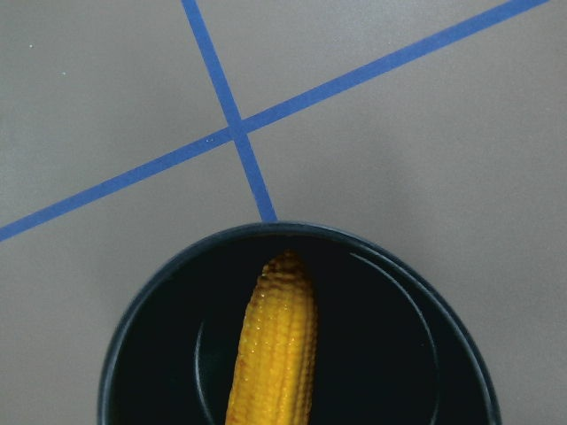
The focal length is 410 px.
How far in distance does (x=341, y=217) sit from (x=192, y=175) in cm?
10.5

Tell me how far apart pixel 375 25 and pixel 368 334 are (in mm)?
193

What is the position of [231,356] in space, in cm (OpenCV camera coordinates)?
(-3.3, 9.3, 26.1)

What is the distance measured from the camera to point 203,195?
27.7 centimetres

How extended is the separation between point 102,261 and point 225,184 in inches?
4.16

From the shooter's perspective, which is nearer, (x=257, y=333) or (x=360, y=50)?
(x=257, y=333)

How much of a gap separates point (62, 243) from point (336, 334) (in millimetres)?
206

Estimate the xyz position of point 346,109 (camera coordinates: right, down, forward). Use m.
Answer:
(0.040, -0.065, 0.261)

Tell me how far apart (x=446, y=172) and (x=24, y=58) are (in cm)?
32.2

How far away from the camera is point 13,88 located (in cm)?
31.7

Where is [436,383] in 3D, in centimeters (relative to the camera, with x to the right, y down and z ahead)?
(8.7, 9.8, 23.2)

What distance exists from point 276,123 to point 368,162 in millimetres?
66

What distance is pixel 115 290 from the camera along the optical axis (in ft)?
0.94

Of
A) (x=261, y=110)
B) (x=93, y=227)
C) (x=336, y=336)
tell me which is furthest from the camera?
(x=93, y=227)

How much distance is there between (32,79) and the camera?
1.031ft

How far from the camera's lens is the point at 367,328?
0.793 feet

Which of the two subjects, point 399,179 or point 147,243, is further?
point 147,243

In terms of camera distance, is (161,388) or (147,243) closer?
(161,388)

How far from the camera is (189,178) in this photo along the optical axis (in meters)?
0.28

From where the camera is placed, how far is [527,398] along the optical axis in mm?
228

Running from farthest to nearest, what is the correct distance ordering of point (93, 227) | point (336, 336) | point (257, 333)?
point (93, 227)
point (336, 336)
point (257, 333)

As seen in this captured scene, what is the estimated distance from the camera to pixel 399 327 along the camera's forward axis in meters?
0.24

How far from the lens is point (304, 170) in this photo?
0.865 feet
